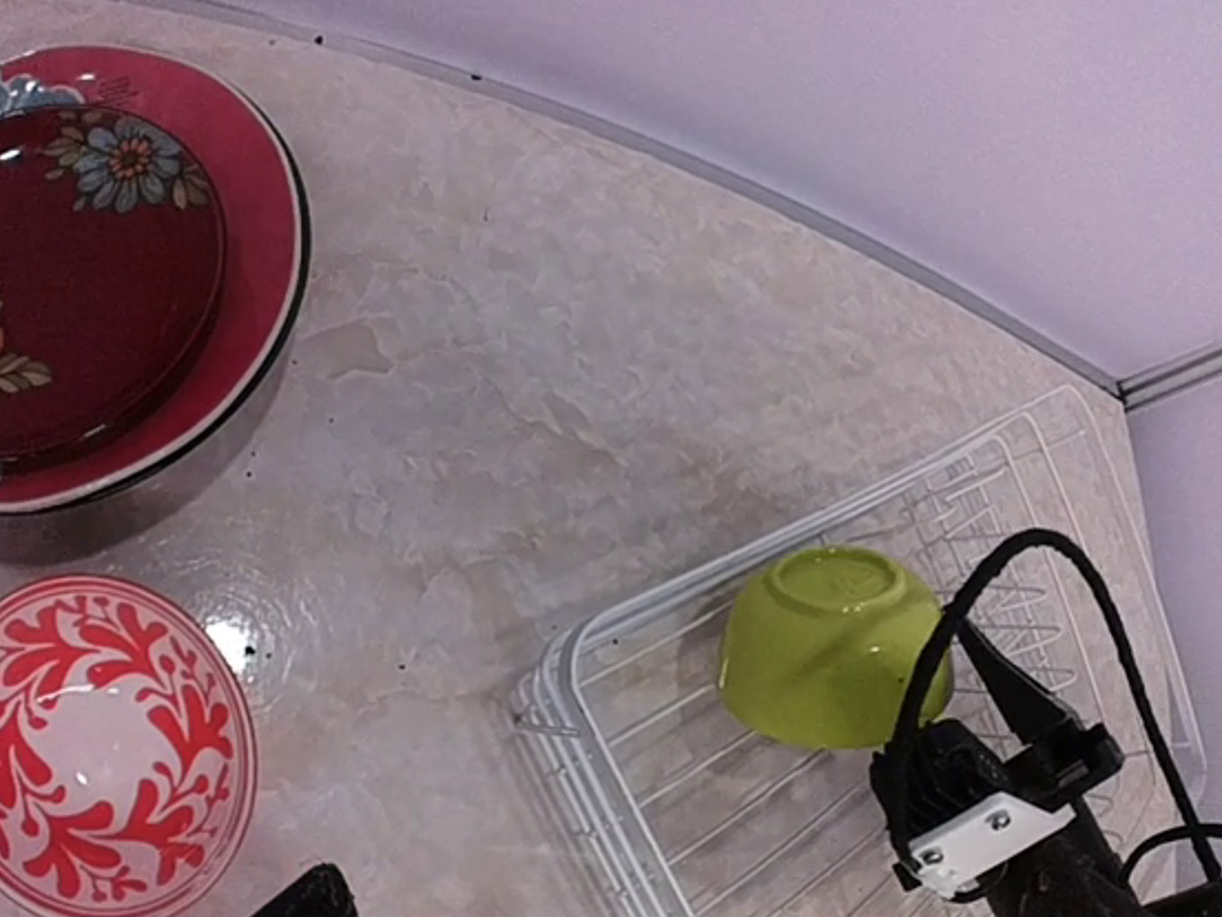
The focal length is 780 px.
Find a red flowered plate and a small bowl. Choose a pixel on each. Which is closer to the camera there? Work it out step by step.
Red flowered plate: pixel (94, 213), depth ≈ 23.0 cm
Small bowl: pixel (826, 632), depth ≈ 29.8 cm
Compare the depths: 23.0 < 29.8
Closer: red flowered plate
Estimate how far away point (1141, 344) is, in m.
0.75
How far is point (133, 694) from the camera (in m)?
0.23
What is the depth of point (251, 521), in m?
0.29
